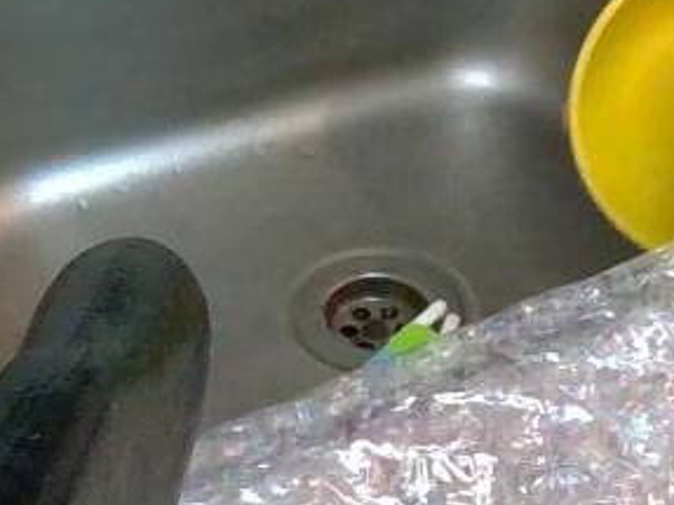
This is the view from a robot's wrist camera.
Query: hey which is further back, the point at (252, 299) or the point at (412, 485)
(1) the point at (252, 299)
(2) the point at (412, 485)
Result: 1
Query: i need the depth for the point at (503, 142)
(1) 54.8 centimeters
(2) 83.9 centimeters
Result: 1
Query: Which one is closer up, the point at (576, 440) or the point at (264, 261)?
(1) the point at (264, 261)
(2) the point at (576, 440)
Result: 2
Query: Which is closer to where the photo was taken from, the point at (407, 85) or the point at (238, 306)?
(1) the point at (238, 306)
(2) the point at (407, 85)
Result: 1
